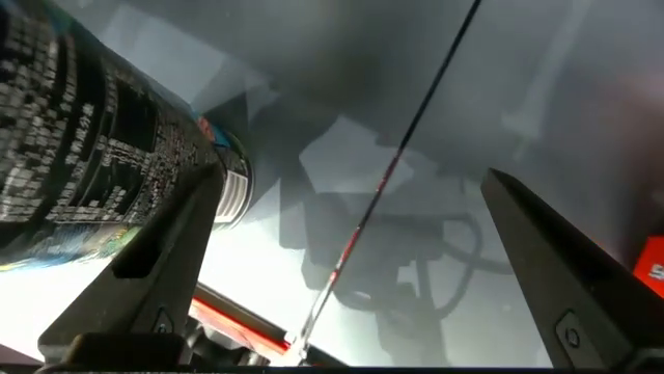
pixel [423, 174] camera range ... 20.6 cm.
farther item, pixel [587, 90] vs pixel [109, 163] ... Pixel [587, 90].
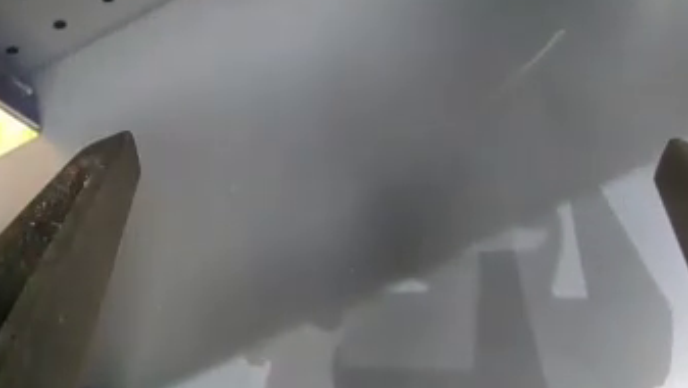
pixel [60, 268] camera range ... 9.3 cm.
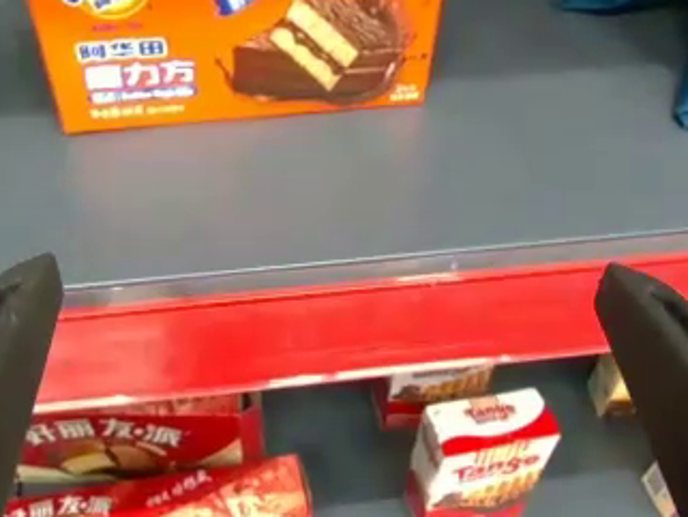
pixel [528, 93] camera range ... 37.5 cm.
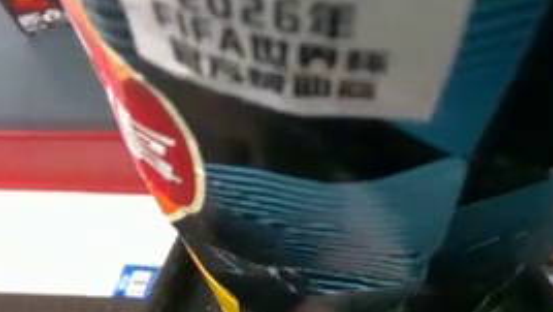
pixel [333, 248] camera range ... 6.1 cm.
